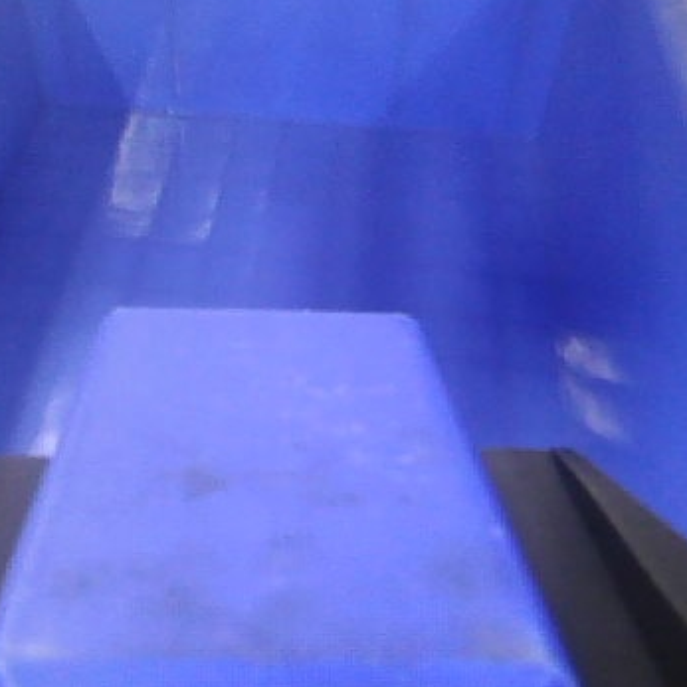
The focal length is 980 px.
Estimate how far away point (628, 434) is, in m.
0.38
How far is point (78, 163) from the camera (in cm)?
57.7
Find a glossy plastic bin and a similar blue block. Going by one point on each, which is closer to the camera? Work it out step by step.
Glossy plastic bin: at (107, 76), depth ~ 59.7 cm
Similar blue block: at (270, 567), depth ~ 7.4 cm
Compare the depths: 7.4 < 59.7
Answer: similar blue block
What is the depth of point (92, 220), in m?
0.54
